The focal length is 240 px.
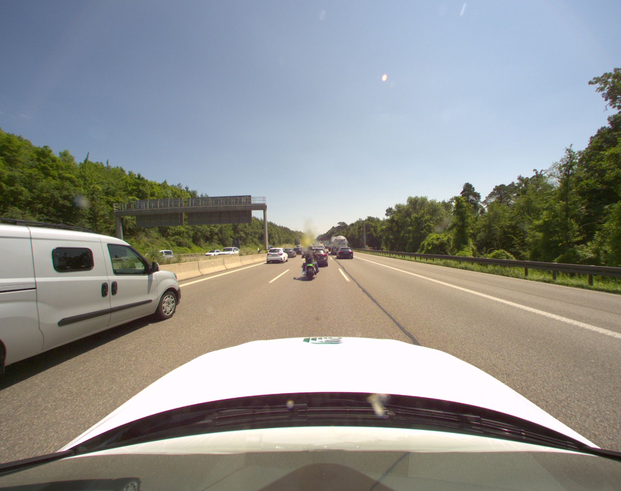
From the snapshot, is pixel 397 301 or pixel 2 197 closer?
pixel 397 301

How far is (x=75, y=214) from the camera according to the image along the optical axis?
42.7 meters

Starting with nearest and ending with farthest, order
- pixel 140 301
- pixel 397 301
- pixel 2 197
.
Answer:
pixel 140 301
pixel 397 301
pixel 2 197

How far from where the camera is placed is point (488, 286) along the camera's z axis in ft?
27.6

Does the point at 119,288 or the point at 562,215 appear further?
the point at 562,215

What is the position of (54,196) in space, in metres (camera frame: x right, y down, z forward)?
(-34.56, -6.55, 33.91)

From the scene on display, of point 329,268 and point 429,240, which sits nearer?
point 329,268

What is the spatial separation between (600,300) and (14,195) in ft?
159

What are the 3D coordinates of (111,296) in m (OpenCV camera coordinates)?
(-3.16, 0.80, 3.95)

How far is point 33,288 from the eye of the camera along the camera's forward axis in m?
2.94

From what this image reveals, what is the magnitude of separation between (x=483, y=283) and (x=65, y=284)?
11.5m

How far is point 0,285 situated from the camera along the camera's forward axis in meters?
2.66

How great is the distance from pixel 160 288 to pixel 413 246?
46.6m

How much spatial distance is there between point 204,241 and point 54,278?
79.2 m

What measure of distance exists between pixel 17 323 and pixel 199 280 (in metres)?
9.44

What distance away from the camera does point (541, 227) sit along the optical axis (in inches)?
855

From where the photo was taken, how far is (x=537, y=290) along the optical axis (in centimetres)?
749

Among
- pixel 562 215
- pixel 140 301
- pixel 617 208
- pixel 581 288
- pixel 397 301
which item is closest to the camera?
pixel 140 301

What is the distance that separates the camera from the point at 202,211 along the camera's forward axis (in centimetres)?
3498

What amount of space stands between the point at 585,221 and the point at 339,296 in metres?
27.9

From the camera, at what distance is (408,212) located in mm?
53536

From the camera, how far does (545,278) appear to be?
394 inches

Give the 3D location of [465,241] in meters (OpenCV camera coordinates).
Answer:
(22.49, -0.64, 34.15)
